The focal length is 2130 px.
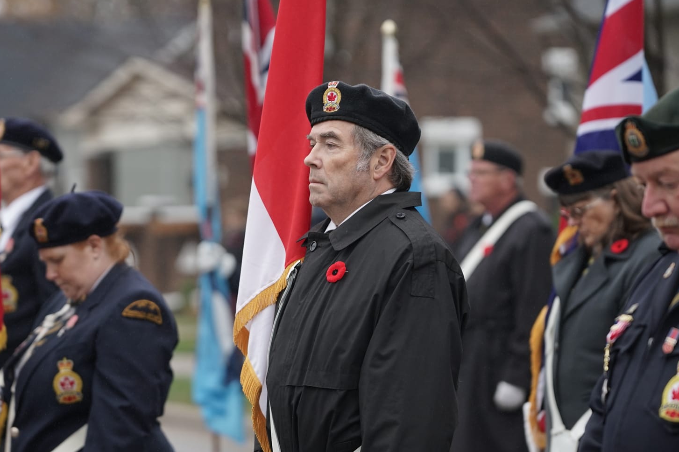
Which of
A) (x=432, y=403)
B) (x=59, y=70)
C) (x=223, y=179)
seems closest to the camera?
(x=432, y=403)

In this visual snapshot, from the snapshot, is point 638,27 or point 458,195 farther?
point 458,195

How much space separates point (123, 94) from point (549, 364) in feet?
158

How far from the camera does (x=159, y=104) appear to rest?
3918cm

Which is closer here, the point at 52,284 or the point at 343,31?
the point at 52,284

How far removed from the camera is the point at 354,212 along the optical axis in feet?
21.4

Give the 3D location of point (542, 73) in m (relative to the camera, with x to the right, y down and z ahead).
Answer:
(1.72, -1.29, 18.07)

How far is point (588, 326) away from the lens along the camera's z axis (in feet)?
28.6

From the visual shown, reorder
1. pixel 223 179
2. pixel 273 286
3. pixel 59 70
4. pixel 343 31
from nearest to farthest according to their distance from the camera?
pixel 273 286
pixel 343 31
pixel 223 179
pixel 59 70

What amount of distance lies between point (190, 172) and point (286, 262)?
4602 centimetres

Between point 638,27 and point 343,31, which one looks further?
point 343,31

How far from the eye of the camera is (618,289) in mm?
8538

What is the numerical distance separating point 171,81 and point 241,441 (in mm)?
31202

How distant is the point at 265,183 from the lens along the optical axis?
7807 mm

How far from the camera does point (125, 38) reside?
47832mm

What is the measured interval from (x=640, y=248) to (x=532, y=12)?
107 ft

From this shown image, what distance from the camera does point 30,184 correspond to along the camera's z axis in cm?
1075

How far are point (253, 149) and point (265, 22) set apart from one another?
99 cm

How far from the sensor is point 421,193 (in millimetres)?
7114

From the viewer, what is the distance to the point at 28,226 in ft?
31.8

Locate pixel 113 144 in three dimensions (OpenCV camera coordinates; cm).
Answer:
(-665, -241, 6259)

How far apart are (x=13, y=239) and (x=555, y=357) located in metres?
2.80

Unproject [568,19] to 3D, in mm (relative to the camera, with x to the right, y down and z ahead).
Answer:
(1990, -1794, 18564)
